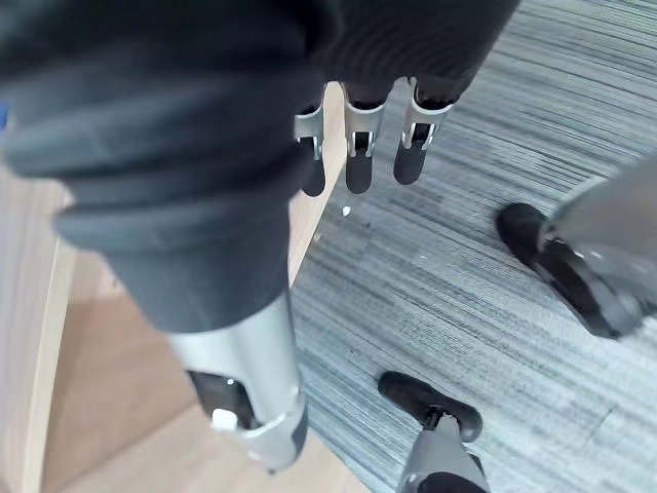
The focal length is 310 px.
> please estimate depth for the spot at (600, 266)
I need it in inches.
9.7 in.
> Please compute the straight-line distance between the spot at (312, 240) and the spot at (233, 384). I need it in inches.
23.4 in.
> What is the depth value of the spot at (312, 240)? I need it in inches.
26.5 in.
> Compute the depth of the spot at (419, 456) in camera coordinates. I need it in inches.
16.1 in.
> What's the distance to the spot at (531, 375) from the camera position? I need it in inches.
20.8 in.
